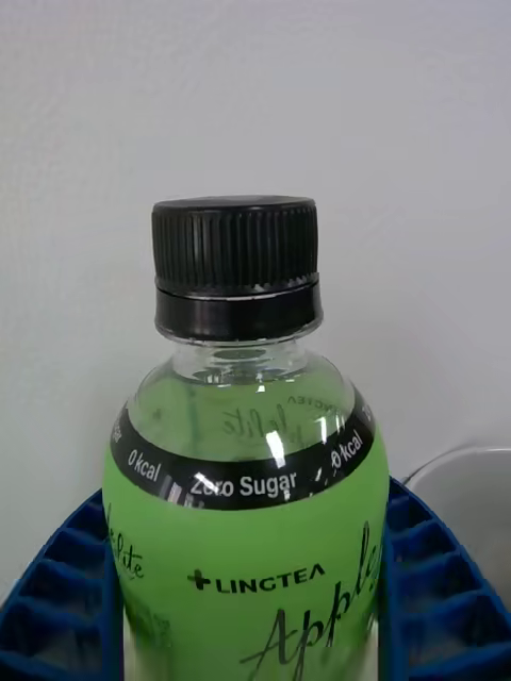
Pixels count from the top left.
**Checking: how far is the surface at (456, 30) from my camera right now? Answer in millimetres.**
210 mm

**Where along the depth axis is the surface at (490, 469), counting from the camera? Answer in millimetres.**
342 mm

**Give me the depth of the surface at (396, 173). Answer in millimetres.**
219 mm

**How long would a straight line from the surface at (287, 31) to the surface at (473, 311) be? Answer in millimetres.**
197 mm

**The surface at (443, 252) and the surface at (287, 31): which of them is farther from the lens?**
The surface at (443, 252)

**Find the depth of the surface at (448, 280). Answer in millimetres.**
254 mm

